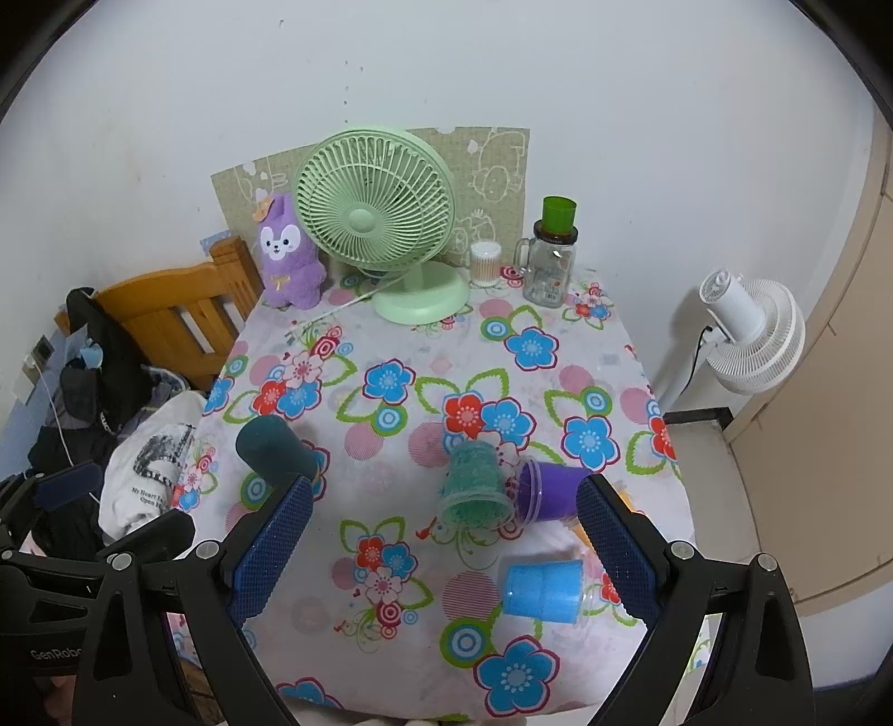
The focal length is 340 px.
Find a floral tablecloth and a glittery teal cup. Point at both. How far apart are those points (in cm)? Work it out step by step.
Floral tablecloth: pixel (391, 425), depth ≈ 44.3 cm
Glittery teal cup: pixel (475, 485), depth ≈ 31.7 cm
Offset across the image ≈ 10.7 cm
Depth offset = 44.3 - 31.7 = 12.6 cm
Total distance = sqrt(offset across the image^2 + depth offset^2) = sqrt(10.7^2 + 12.6^2) = 16.5 cm
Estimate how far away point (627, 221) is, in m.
0.57
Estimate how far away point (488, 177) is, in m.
0.53
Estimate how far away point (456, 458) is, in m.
0.36
